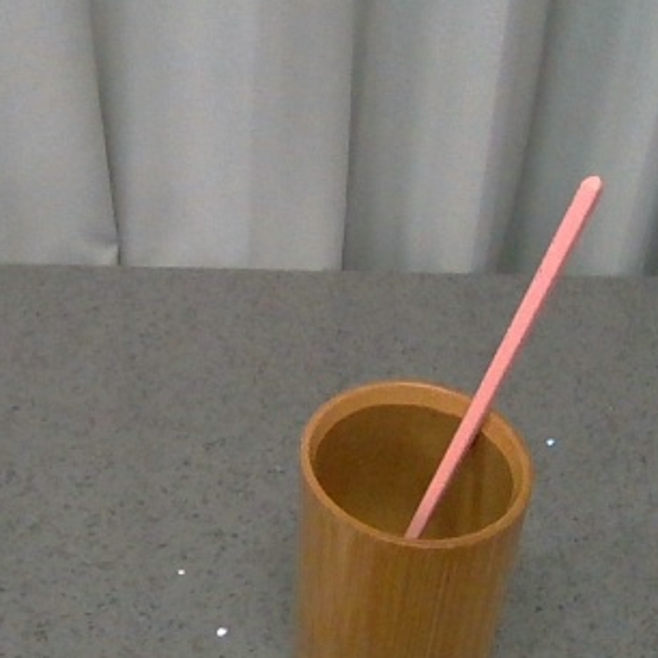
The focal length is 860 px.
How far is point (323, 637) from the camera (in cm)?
32.6
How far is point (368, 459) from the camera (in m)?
0.347
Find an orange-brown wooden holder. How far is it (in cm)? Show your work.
Location: (398, 613)
Edges: (300, 562), (511, 569)
Size in the image = √((511 - 300)² + (569 - 562)²) = 211 px
Real size ≈ 7.5 cm
Depth = focal length × real size / size in the image = 860 × 7.5 / 211 = 30.6 cm
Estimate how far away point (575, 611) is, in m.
0.398
